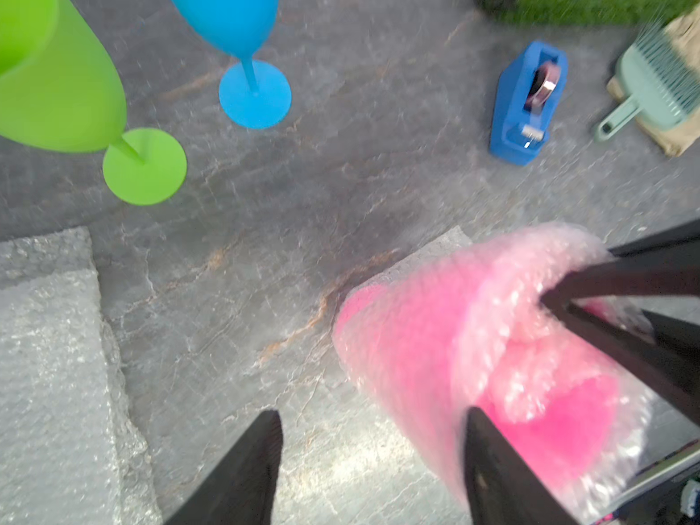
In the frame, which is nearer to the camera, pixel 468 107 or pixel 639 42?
pixel 468 107

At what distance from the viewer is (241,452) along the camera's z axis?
0.253ft

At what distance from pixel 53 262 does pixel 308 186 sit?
0.239 m

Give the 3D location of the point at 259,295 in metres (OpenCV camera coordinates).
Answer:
(-0.088, 0.030, 0.301)

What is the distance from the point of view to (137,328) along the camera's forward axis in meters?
0.285

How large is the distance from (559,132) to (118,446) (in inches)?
22.32

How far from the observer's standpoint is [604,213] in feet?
1.187

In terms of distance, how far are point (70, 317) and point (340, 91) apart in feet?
1.096

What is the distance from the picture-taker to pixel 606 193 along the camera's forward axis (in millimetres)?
366

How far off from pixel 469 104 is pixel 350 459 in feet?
1.286

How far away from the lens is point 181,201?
30.4 cm

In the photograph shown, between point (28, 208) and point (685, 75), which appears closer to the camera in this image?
point (28, 208)

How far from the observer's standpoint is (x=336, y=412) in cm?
29.4

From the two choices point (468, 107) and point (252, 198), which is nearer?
point (252, 198)

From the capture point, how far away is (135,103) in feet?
1.026

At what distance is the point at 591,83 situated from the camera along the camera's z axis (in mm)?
387

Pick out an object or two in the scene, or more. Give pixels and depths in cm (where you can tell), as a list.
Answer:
- green glass [23,71]
- blue tape dispenser [526,105]: 32.8 cm

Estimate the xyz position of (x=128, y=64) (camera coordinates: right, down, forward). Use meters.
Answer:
(-0.229, -0.193, 0.317)
